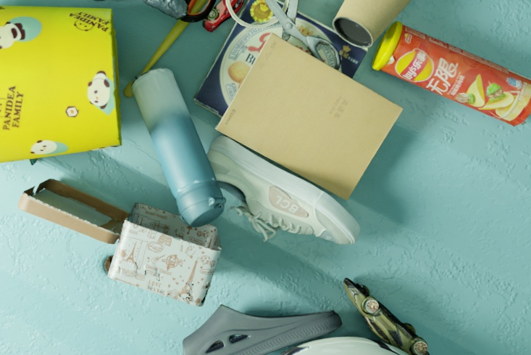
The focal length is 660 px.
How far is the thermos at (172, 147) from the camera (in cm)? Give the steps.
Edge pixels: (146, 72), (209, 223)
True span across the line of sight ≈ 22.3 cm
Span in pixels = √((209 - 146)² + (223 - 72)²) = 164 px
Depth = focal length × true span / span in pixels = 660 × 22.3 / 164 = 89.7 cm
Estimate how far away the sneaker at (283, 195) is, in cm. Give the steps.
Edge pixels: (207, 152), (357, 236)
True span across the line of sight ≈ 23.9 cm
Span in pixels = √((357 - 207)² + (236 - 152)²) = 172 px
Depth = focal length × true span / span in pixels = 660 × 23.9 / 172 = 91.7 cm
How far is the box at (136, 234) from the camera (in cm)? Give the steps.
Edge pixels: (18, 204), (215, 269)
True span across the line of sight ≈ 27.8 cm
Span in pixels = √((215 - 18)² + (269 - 204)²) = 207 px
Depth = focal length × true span / span in pixels = 660 × 27.8 / 207 = 88.6 cm
